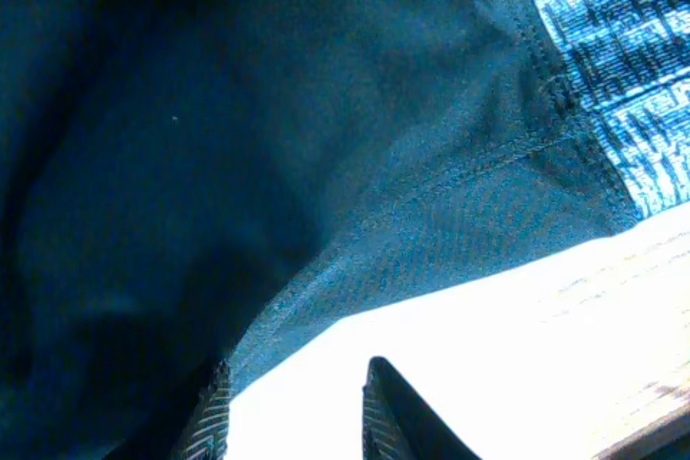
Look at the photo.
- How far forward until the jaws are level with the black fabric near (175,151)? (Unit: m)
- Roughly 0.044 m.
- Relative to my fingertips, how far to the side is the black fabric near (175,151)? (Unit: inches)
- Something like 1.1 in to the left.
